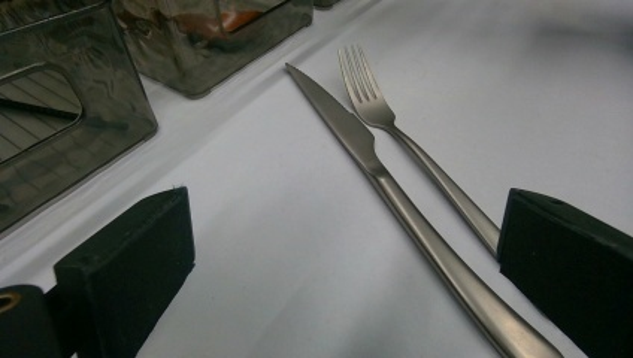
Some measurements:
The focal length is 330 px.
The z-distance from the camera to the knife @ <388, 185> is 7 in.
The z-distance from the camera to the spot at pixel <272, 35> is 10 in.
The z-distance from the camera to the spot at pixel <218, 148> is 8 in.
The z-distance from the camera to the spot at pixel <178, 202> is 3 in.
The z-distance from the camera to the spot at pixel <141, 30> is 8 in.
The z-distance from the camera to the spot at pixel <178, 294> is 5 in.
